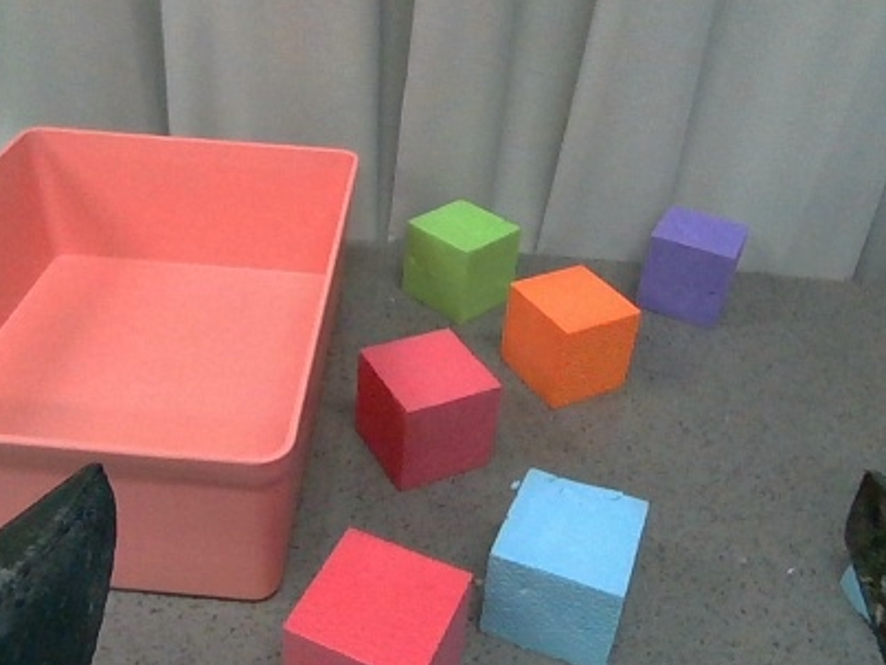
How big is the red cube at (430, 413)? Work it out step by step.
True size ≈ 8.3 cm
Opposite edges: (412, 336), (445, 477)
Apparent size = √((445 − 412)² + (477 − 336)²) = 145 px
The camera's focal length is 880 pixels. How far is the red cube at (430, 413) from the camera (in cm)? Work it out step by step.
Distance = focal length × true size ÷ apparent size = 880 × 8.3 ÷ 145 = 50.4 cm
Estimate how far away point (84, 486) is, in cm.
9.3
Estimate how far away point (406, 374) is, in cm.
48.3
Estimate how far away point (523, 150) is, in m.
0.699
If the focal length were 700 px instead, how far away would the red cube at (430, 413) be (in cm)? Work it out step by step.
Distance = focal length × true size ÷ apparent size = 700 × 8.3 ÷ 145 = 40.1 cm
